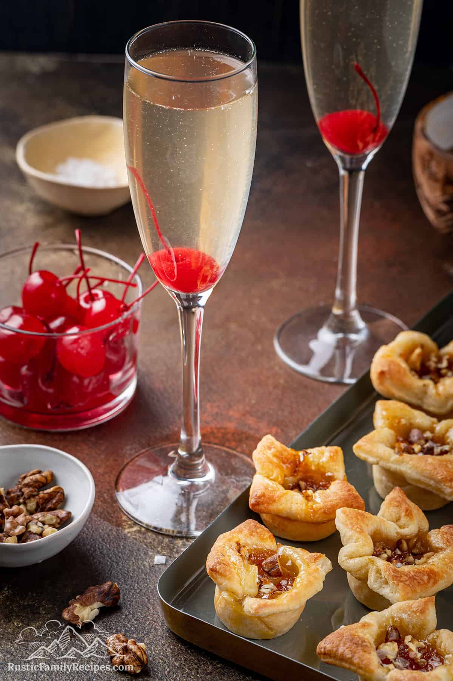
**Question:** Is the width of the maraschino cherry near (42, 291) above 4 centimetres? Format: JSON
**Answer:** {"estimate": false}

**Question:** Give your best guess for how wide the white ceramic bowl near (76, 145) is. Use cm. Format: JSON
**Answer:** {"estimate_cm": 7.4}

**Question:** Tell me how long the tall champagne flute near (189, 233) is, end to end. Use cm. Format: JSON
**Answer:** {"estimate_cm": 20.6}

